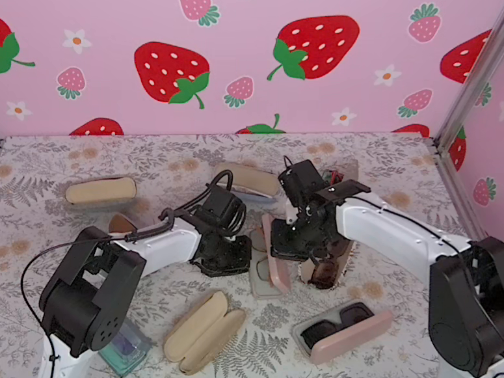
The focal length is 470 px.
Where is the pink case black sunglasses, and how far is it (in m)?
(323, 336), 0.820 m
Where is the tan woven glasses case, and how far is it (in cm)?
(209, 328), 91.3 cm
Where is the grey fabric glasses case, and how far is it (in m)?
(108, 195), 1.110 m
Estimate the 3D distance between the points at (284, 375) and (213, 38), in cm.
70.6
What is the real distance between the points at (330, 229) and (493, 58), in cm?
67.3
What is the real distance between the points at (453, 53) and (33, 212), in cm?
103.2
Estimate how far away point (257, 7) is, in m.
1.00
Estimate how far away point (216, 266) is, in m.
0.89
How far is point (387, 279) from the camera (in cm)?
98.5
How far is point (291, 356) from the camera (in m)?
0.89
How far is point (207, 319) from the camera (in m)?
0.91
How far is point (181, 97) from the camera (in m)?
1.18
